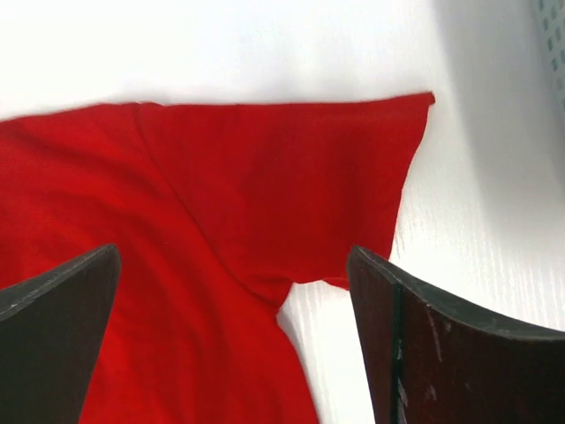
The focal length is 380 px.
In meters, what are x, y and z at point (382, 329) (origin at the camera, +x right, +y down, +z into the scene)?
(0.028, 0.033, 0.111)

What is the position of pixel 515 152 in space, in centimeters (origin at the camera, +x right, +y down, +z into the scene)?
(13.4, -3.5, 23.2)

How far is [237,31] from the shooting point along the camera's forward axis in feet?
0.815

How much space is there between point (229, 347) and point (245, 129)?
14.4 centimetres

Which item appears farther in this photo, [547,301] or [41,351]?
[547,301]

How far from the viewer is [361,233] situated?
24.0 centimetres

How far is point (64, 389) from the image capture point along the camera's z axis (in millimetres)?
101

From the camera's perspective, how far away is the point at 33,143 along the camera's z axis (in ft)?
0.859

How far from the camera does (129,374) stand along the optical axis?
25.3 centimetres

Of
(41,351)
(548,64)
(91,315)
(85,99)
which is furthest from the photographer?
(85,99)

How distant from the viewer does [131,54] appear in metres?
0.256

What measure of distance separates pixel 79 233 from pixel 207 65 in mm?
149

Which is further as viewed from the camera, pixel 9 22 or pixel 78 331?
pixel 9 22

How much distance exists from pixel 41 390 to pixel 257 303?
0.163 metres

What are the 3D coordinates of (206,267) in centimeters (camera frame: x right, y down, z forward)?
(-5.1, 3.7, 24.9)

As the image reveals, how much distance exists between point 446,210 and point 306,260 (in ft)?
0.289

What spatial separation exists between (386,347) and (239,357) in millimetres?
161

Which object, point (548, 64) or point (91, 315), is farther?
point (548, 64)

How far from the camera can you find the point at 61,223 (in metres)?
0.260

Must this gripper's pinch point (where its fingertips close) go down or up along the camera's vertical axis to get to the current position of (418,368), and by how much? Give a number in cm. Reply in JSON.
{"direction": "down", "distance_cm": 1.8}

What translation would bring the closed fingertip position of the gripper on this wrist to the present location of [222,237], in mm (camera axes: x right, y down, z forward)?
(-18, -1, 100)

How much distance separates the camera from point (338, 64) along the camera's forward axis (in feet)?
0.794

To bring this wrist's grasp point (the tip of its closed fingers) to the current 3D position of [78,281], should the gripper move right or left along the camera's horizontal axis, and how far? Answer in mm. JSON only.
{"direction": "left", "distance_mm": 40}

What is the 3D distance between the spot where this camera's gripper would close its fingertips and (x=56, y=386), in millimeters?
72

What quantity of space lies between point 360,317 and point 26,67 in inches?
11.58

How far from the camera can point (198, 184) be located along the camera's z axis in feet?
0.817

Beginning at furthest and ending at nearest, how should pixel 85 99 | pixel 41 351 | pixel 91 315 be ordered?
pixel 85 99 > pixel 91 315 > pixel 41 351
